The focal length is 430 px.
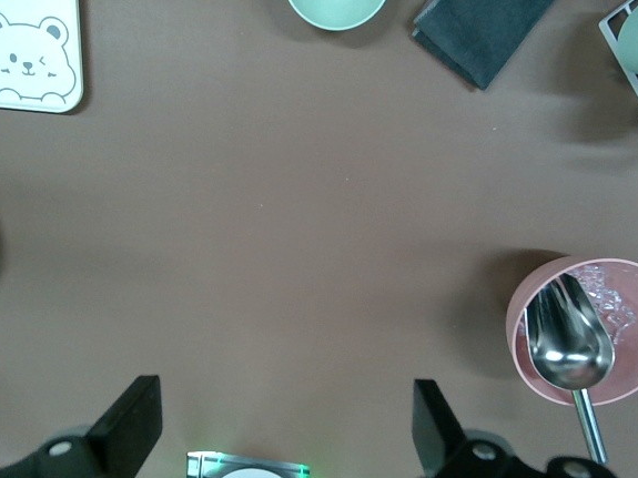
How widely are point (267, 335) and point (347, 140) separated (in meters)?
0.294

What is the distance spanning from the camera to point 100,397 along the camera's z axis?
2.136ft

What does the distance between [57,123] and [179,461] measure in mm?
532

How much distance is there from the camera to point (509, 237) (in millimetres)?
570

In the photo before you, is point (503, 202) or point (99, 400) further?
point (99, 400)

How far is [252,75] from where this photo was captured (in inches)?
20.54

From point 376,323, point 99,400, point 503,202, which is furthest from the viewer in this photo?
point 99,400

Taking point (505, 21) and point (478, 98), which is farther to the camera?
point (478, 98)

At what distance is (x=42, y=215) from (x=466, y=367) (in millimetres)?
629

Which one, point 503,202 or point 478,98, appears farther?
point 503,202

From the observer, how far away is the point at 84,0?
19.76 inches

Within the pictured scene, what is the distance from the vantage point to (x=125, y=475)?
0.406 ft

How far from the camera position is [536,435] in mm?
651

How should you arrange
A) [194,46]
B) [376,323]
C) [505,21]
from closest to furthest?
[505,21] → [194,46] → [376,323]

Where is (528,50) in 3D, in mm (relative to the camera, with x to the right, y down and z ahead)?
(251, -226, 506)

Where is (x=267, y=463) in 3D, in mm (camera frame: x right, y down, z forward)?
(-80, 353, 677)

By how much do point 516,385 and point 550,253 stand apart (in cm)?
20.4

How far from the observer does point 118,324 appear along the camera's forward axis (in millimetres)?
617

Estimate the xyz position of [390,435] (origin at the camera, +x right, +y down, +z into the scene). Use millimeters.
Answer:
(108, 300, 657)

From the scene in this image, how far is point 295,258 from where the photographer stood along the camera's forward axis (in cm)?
58.5

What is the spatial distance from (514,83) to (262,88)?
308 millimetres

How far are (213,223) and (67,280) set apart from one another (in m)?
0.229

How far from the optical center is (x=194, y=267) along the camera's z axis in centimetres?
59.1
